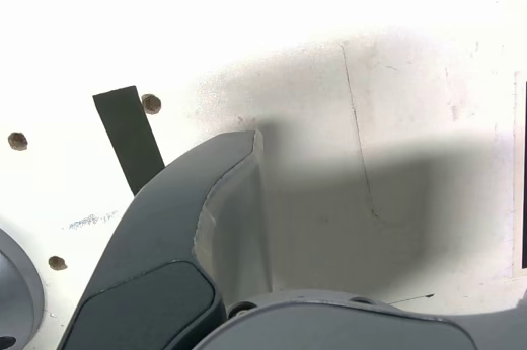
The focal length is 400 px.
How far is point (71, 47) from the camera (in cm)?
16.4
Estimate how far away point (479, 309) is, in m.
0.228
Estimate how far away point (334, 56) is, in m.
0.170
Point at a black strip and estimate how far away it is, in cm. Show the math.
Location: (120, 107)
Edges: (113, 145), (151, 131)
Span in the image = sqrt((151 - 113)^2 + (145 - 131)^2) = 40 px
Physical span: about 1.9 cm
Distance from the camera = focal length * physical span / span in the image = 400 * 1.9 / 40 = 19.0 cm
